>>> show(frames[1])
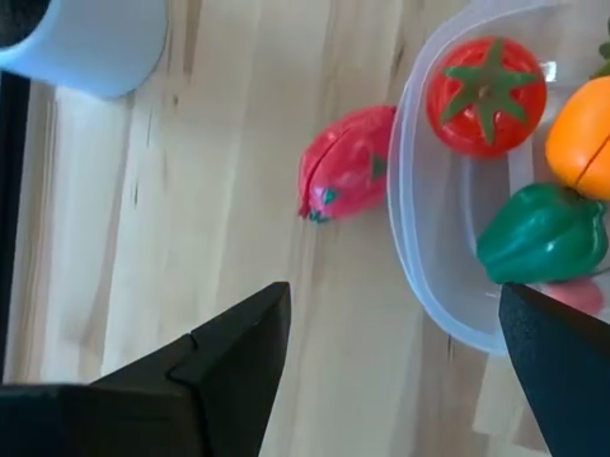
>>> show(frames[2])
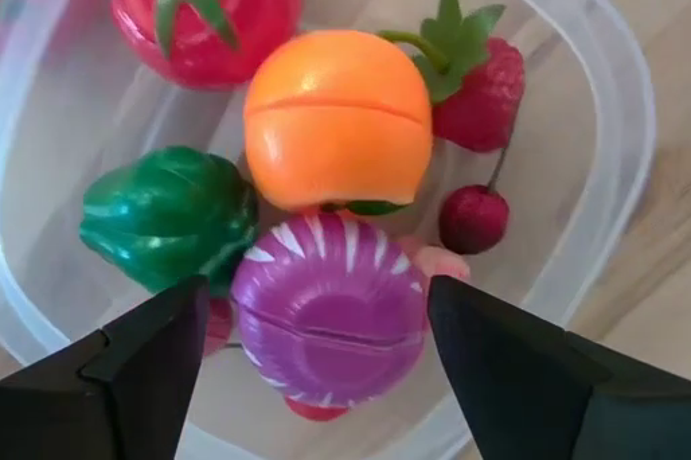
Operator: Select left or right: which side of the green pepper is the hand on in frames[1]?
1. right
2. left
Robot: 2
